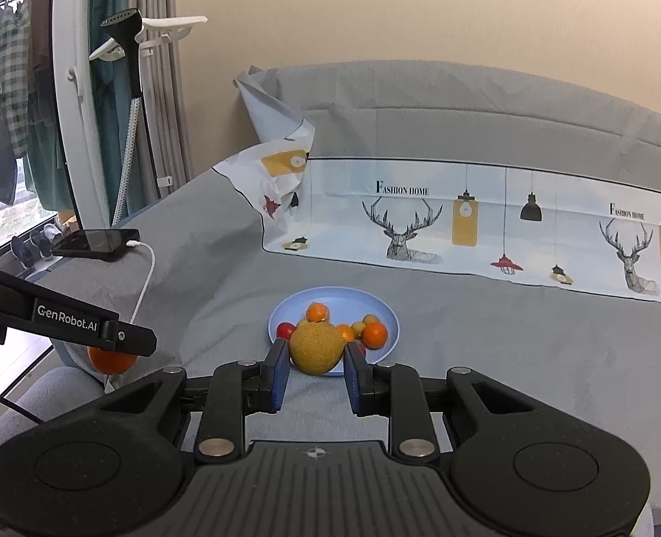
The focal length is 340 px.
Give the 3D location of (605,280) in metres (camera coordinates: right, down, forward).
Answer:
(0.640, 0.027, 0.599)

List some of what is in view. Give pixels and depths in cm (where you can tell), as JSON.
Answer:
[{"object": "orange", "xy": [108, 360]}, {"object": "garment steamer stand", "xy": [137, 96], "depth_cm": 72.5}, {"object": "blue plate", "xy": [285, 315], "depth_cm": 54.0}, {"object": "dull yellow round fruit", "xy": [315, 349], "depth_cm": 12.9}]

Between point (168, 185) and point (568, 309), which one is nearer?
point (568, 309)

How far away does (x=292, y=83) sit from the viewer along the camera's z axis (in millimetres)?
782

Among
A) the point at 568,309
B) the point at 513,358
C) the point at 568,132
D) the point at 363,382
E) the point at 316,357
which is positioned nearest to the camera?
the point at 363,382

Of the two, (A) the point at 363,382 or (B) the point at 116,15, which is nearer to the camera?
(A) the point at 363,382

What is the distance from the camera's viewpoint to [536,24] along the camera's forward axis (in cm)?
61.9

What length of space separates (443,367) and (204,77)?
3.715ft

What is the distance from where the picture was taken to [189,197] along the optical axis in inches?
23.36

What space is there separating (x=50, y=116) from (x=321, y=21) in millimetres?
1652

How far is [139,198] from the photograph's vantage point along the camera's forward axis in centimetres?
94.4

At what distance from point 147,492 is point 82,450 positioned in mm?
19

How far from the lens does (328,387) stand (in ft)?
1.41

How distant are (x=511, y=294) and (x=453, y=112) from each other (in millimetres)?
428

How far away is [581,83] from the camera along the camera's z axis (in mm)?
642

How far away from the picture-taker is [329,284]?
64.2 centimetres

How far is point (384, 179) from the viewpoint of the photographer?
78.9 centimetres

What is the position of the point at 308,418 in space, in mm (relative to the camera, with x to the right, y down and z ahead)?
(-25, 180, 382)
